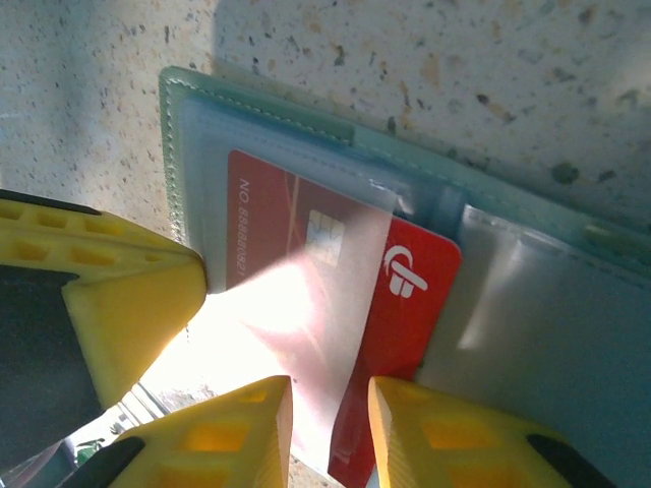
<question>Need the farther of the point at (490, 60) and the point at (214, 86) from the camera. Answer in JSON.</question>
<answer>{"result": "point at (214, 86)"}</answer>
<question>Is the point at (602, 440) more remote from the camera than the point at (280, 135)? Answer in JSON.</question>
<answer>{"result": false}</answer>
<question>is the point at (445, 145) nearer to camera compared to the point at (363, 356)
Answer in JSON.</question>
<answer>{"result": true}</answer>
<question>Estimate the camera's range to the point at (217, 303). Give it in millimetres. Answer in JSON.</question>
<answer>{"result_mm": 123}</answer>
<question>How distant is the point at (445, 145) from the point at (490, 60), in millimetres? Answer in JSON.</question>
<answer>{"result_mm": 15}</answer>
